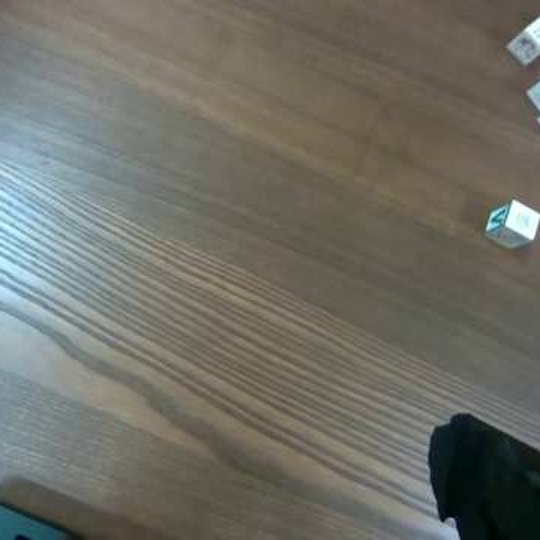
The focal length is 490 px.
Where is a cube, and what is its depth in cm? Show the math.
Location: (515, 218)
Opposite edges: (502, 245), (523, 205)
Span in the image = √((523 − 502)² + (245 − 205)²) = 45 px
Real span ≈ 4.0 cm
Depth = focal length × real span ÷ span in the image = 490 × 4.0 ÷ 45 = 43.6 cm
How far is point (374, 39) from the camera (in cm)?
50.4
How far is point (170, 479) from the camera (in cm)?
37.1
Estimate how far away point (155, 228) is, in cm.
41.8
